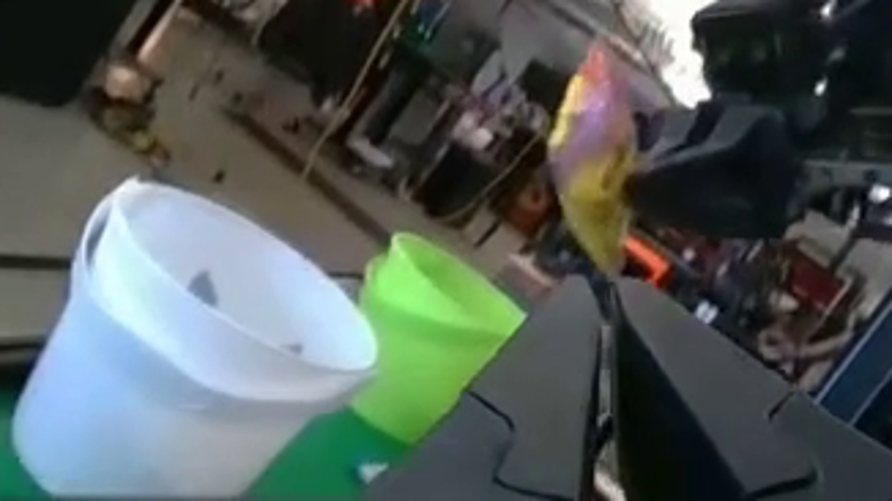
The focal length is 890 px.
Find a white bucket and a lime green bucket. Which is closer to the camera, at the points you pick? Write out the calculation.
White bucket: pixel (179, 384), depth ≈ 36.7 cm
Lime green bucket: pixel (441, 313), depth ≈ 64.9 cm
Compare the depths: 36.7 < 64.9
Closer to the camera: white bucket
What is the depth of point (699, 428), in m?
0.069
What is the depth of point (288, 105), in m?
5.044
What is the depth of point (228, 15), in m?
4.940
